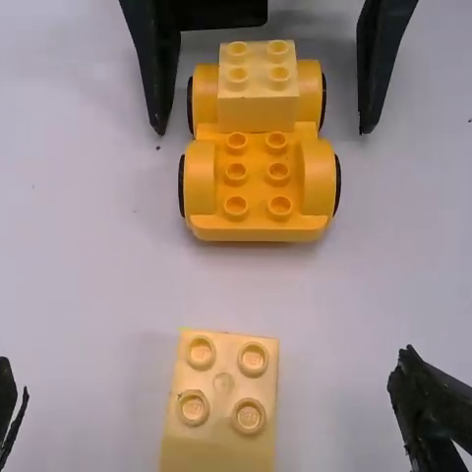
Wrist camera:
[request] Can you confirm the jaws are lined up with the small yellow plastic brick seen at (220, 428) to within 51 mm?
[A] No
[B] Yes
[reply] B
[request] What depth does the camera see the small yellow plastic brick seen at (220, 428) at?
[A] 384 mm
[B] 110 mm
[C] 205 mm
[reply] B
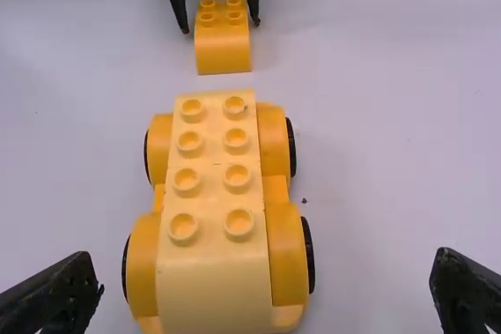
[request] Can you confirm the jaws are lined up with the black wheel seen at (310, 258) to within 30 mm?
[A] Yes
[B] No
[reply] A
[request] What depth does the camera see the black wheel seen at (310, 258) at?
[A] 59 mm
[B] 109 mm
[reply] B
